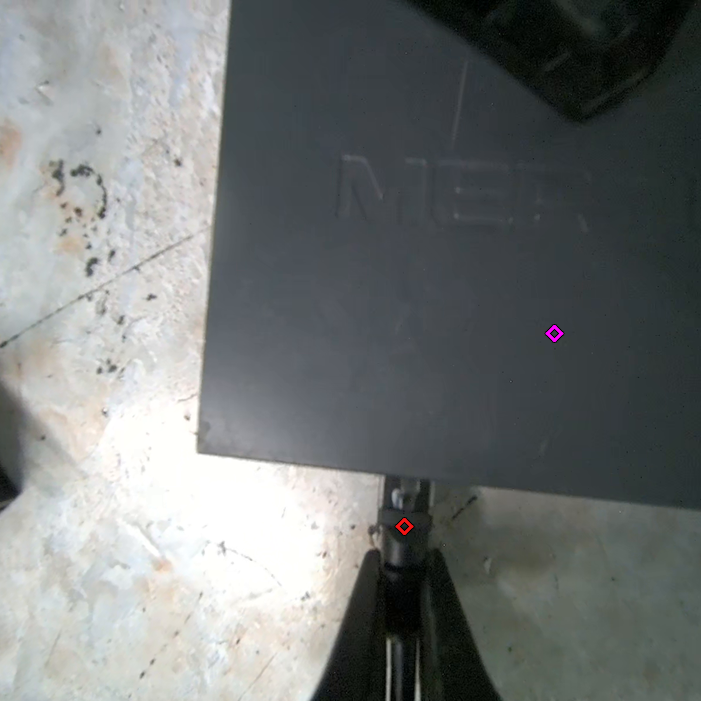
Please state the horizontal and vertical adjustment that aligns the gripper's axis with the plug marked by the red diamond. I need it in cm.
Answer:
Right: 0.2 cm, then up: 1.9 cm
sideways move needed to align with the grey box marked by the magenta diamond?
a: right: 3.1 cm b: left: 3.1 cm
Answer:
a
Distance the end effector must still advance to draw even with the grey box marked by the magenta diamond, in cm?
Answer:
0.8 cm
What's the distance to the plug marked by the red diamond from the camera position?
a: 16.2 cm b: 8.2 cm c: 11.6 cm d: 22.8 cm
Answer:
b
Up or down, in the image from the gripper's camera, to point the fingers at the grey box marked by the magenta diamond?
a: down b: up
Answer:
b
